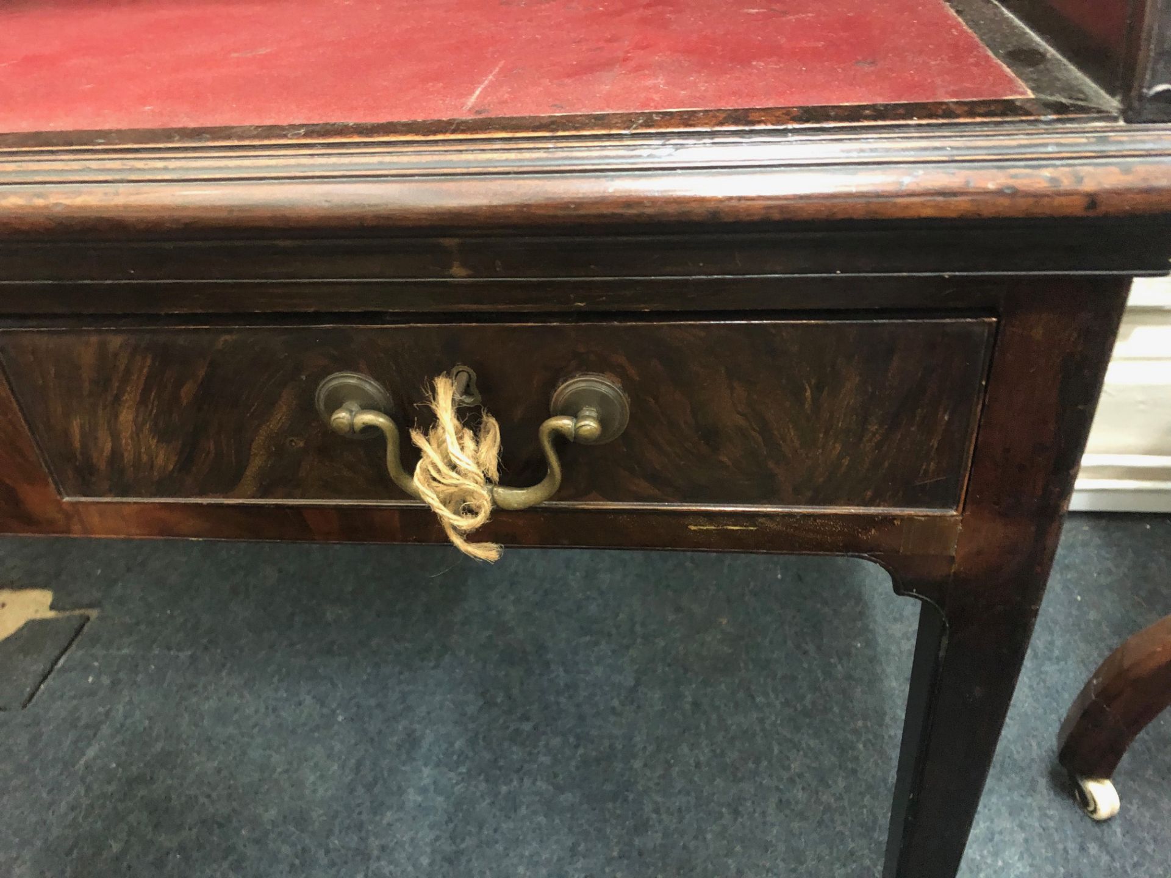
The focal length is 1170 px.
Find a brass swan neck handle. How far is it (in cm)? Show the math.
Location: (568, 421)
Edges: (322, 416), (622, 430)
Size in pixels = sqrt((622 - 322)^2 + (430 - 416)^2) = 300 px
True size: about 11.7 cm
Distance from the camera = focal length * true size / size in pixels = 1170 * 11.7 / 300 = 45.6 cm
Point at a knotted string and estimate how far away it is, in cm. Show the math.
Location: (458, 471)
Edges: (441, 375), (474, 557)
Size in pixels = sqrt((474 - 441)^2 + (557 - 375)^2) = 185 px
True size: about 7.3 cm
Distance from the camera = focal length * true size / size in pixels = 1170 * 7.3 / 185 = 46.2 cm
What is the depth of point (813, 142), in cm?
40.2
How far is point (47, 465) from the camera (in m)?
0.51
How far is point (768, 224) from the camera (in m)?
0.40
